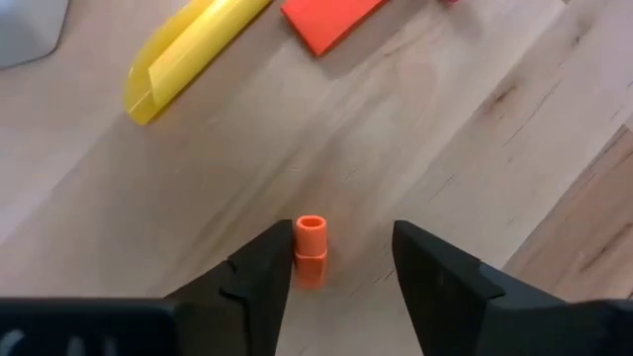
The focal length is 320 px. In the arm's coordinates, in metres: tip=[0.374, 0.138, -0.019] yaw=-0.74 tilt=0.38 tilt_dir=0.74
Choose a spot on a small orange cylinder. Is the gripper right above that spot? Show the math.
Small orange cylinder: pixel (311, 247)
Going straight down, the gripper lands at: (348, 236)
Error right in the picture ≈ -0.012 m
Error up in the picture ≈ -0.002 m
Picture right, in the arm's axes = (cos(yaw), sin(yaw)) = (cos(-0.74), sin(-0.74)) = (0.738, -0.674)
Picture up, in the arm's axes = (-sin(yaw), cos(yaw)) = (0.674, 0.738)
Move = error right × picture right + error up × picture up = -0.012 × (0.738, -0.674) + (-0.002) × (0.674, 0.738) = (-0.010, 0.007) m
New position = tip + move = (0.374, 0.138) + (-0.010, 0.007) = (0.364, 0.145) m
Length of the move = √((-0.010)² + 0.007²) = 0.012 m
Lined up (within 0.02 m)? 0.012 < 0.02, so yes
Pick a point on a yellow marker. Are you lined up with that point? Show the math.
Yellow marker: pixel (188, 48)
Going straight down, the gripper lands at: (348, 236)
Error right in the picture ≈ -0.048 m
Error up in the picture ≈ 0.057 m
Picture right, in the arm's axes = (cos(yaw), sin(yaw)) = (cos(-0.74), sin(-0.74)) = (0.738, -0.674)
Picture up, in the arm's axes = (-sin(yaw), cos(yaw)) = (0.674, 0.738)
Move = error right × picture right + error up × picture up = -0.048 × (0.738, -0.674) + 0.057 × (0.674, 0.738) = (0.003, 0.074) m
New position = tip + move = (0.374, 0.138) + (0.003, 0.074) = (0.377, 0.212) m
Length of the move = √(0.003² + 0.074²) = 0.074 m
Lined up (within 0.02 m)? 0.074 ≥ 0.02, so no
